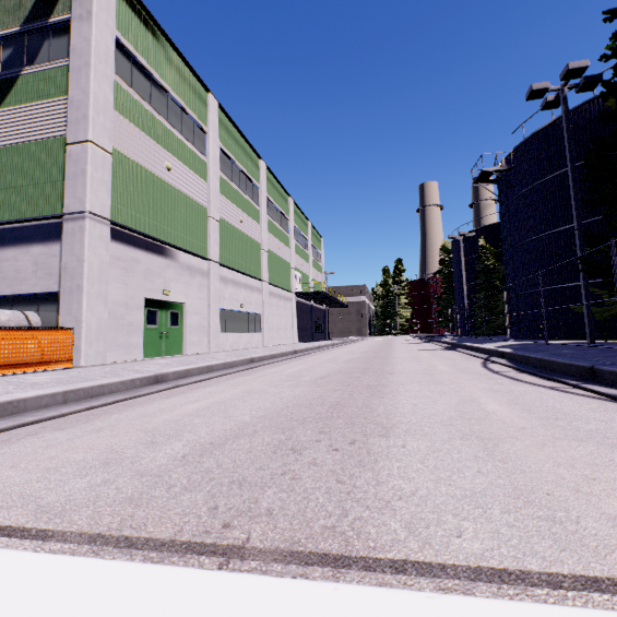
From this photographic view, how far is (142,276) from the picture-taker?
14576 mm

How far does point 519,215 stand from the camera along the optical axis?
21.5 m

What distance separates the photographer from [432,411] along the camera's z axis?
3.86m

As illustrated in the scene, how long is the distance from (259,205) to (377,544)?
92.6 feet

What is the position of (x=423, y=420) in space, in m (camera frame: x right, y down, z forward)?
(1.15, 1.12, 3.46)

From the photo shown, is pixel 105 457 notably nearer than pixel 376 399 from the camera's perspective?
Yes

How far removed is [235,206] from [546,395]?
72.4 feet

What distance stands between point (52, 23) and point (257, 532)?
61.4 ft

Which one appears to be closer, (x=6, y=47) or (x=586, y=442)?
(x=586, y=442)

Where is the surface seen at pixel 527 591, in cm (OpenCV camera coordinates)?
(74, 96, 118)

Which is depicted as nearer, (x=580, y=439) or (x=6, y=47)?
(x=580, y=439)

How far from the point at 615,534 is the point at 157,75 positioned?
20347 mm

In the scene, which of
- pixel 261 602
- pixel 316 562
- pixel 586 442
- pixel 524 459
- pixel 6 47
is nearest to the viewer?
pixel 261 602

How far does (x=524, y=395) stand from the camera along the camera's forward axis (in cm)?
448

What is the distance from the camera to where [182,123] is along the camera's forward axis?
711 inches

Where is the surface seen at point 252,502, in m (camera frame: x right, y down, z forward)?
(-0.30, 1.05, 1.93)

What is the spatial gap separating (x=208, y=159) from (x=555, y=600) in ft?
72.7

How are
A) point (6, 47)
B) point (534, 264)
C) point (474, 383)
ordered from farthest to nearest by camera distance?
point (534, 264), point (6, 47), point (474, 383)

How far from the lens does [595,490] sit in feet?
6.03

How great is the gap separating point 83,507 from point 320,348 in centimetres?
1884

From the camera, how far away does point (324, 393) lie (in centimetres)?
534

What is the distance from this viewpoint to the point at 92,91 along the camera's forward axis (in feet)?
40.1

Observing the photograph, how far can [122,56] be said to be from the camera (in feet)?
46.4
